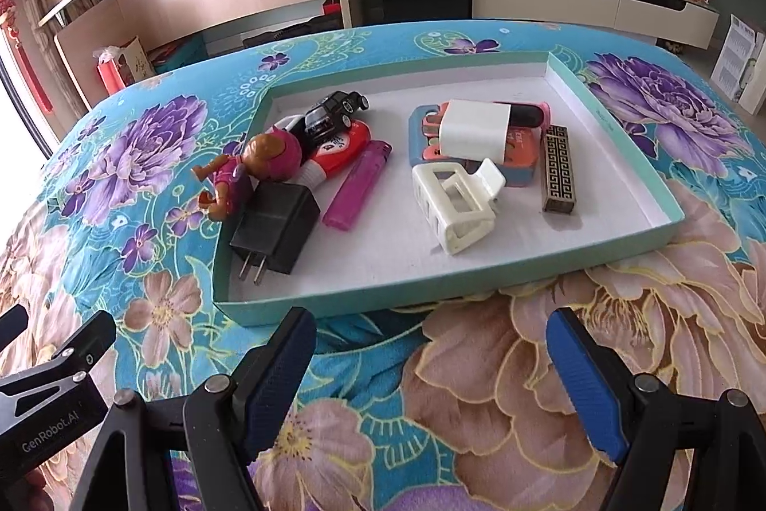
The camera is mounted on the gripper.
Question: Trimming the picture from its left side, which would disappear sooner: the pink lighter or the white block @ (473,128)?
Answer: The pink lighter

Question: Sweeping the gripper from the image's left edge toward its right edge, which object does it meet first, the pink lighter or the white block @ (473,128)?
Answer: The pink lighter

